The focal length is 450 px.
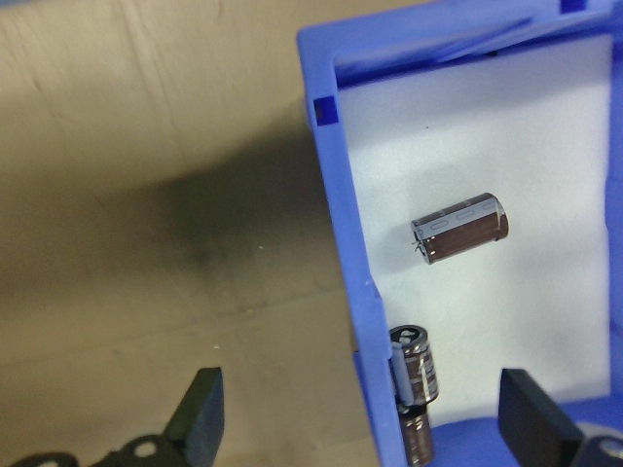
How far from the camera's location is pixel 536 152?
1.062 feet

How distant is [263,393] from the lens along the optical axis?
36.6 centimetres

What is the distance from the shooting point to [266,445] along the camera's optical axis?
0.378 metres

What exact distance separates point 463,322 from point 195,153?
0.789ft

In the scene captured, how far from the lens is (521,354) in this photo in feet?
1.193

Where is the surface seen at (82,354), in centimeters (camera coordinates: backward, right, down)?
(-35.1, -18.2, 9.4)

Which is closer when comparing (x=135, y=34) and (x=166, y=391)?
(x=135, y=34)

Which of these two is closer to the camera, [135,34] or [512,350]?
[135,34]

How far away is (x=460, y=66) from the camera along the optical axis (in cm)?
30.7

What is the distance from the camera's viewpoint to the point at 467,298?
13.71 inches

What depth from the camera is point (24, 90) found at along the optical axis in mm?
304

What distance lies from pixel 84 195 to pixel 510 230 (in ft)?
1.025

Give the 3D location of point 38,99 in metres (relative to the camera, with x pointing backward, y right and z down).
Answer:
(-0.306, -0.189, -0.092)

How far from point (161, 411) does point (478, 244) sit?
281 millimetres

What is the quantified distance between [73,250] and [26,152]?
0.247 ft

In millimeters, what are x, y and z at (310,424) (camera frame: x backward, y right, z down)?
(-375, -5, 159)

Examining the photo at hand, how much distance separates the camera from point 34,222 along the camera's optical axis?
0.326m

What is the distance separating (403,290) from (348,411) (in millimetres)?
115

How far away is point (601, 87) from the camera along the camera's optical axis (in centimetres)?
31.2

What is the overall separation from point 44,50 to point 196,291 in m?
0.194
